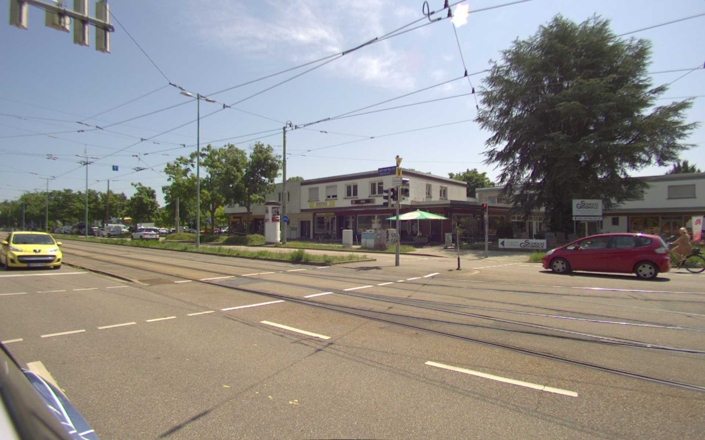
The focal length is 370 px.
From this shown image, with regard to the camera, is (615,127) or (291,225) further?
(291,225)

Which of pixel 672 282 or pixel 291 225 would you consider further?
pixel 291 225

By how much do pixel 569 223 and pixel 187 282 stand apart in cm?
3009

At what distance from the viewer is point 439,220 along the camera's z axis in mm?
34111

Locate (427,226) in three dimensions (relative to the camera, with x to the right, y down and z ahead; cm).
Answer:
(770, 66, 3494)

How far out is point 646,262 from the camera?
1184cm

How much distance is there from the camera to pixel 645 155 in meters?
28.4

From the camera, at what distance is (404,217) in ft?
101

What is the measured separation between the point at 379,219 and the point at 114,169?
26937 millimetres

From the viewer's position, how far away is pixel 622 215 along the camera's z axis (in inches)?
1624

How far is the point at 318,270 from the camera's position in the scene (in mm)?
13977

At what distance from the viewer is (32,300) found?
24.1 feet

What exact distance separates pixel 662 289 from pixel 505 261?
36.1 feet

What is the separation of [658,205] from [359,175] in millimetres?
30852

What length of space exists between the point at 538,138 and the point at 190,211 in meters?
56.6

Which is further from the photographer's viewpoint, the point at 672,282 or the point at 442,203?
the point at 442,203

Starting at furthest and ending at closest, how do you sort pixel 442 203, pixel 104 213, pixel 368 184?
pixel 104 213 > pixel 368 184 > pixel 442 203

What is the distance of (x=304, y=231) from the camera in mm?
45797

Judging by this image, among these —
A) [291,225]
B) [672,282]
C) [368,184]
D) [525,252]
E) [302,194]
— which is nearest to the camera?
[672,282]

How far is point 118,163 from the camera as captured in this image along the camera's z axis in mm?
24093

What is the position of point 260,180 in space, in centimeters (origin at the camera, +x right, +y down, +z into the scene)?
(-933, -399, 3949)

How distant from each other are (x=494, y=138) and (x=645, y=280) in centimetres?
2074

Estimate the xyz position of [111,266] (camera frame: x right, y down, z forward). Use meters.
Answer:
(-10.13, 1.97, 15.72)
